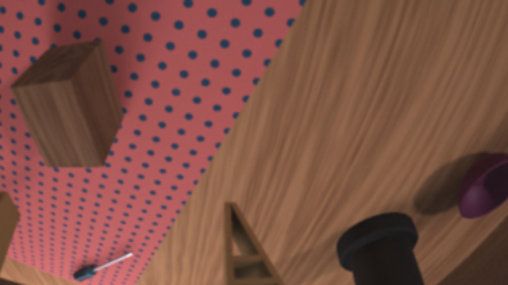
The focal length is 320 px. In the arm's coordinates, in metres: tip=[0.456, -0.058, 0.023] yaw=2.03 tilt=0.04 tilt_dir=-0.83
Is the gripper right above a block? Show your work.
Block: at (70, 104)
Where the gripper would land: (162, 60)
Offset right in the picture ≈ -0.040 m
Offset up in the picture ≈ 0.001 m
Picture right, in the arm's axes = (cos(yaw), sin(yaw)) = (cos(2.03), sin(2.03)) = (-0.443, 0.896)
Picture up, in the arm's axes = (-sin(yaw), cos(yaw)) = (-0.896, -0.443)
Move = offset right × picture right + offset up × picture up = -0.040 × (-0.443, 0.896) + 0.001 × (-0.896, -0.443) = (0.017, -0.036) m
Goal = tip + move = (0.456, -0.058) + (0.017, -0.036) = (0.473, -0.094) m
Length of the move = √(0.017² + (-0.036)²) = 0.040 m
Lined up (within 0.02 m)? 0.040 ≥ 0.02, so no
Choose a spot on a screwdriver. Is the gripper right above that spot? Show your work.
Screwdriver: at (92, 269)
Where the gripper would land: (162, 60)
Offset right in the picture ≈ -0.116 m
Offset up in the picture ≈ -0.265 m
Picture right, in the arm's axes = (cos(yaw), sin(yaw)) = (cos(2.03), sin(2.03)) = (-0.443, 0.896)
Picture up, in the arm's axes = (-sin(yaw), cos(yaw)) = (-0.896, -0.443)
Move = offset right × picture right + offset up × picture up = -0.116 × (-0.443, 0.896) + (-0.265) × (-0.896, -0.443) = (0.289, 0.013) m
Goal = tip + move = (0.456, -0.058) + (0.289, 0.013) = (0.745, -0.045) m
Length of the move = √(0.289² + 0.013²) = 0.289 m
Lined up (within 0.02 m)? 0.289 ≥ 0.02, so no
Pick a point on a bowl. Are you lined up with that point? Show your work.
Bowl: at (489, 185)
Where the gripper would land: (162, 60)
Offset right in the picture ≈ 0.314 m
Offset up in the picture ≈ -0.106 m
Picture right, in the arm's axes = (cos(yaw), sin(yaw)) = (cos(2.03), sin(2.03)) = (-0.443, 0.896)
Picture up, in the arm's axes = (-sin(yaw), cos(yaw)) = (-0.896, -0.443)
Move = offset right × picture right + offset up × picture up = 0.314 × (-0.443, 0.896) + (-0.106) × (-0.896, -0.443) = (-0.044, 0.328) m
Goal = tip + move = (0.456, -0.058) + (-0.044, 0.328) = (0.412, 0.270) m
Length of the move = √((-0.044)² + 0.328²) = 0.331 m
Lined up (within 0.02 m)? 0.331 ≥ 0.02, so no
